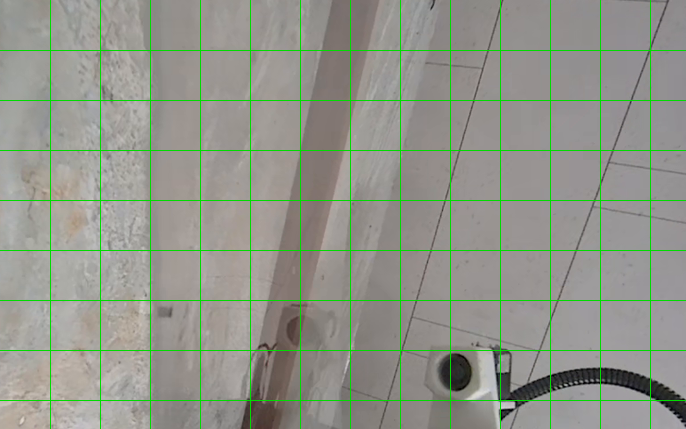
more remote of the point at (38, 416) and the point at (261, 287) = point at (261, 287)
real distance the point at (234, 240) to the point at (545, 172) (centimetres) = 49.5
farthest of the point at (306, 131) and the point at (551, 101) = point at (551, 101)
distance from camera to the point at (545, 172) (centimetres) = 68.1
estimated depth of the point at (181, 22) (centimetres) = 16.5
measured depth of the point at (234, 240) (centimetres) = 24.0
